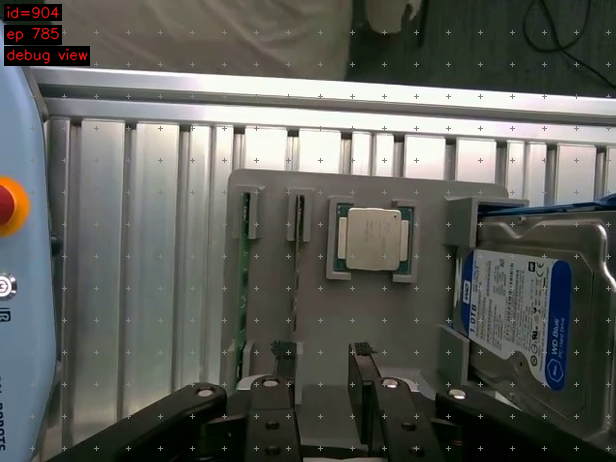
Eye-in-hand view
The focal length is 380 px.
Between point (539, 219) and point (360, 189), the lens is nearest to point (539, 219).
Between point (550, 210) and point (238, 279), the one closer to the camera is point (550, 210).
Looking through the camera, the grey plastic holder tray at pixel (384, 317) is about 0.28 m away.
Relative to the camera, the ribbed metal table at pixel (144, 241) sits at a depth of 0.28 m.
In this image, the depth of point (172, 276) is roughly 0.28 m.
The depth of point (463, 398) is 0.10 m.
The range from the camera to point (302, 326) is 0.28 m.
